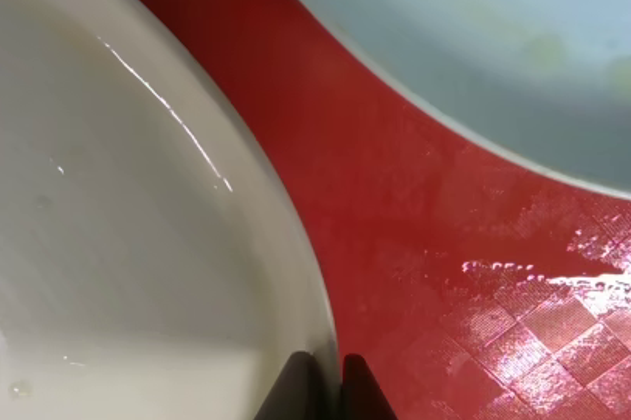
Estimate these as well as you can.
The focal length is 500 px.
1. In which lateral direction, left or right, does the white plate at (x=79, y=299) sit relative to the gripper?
left
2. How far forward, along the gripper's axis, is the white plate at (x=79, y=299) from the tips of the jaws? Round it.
around 1 centimetre
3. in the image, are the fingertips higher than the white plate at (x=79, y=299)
no
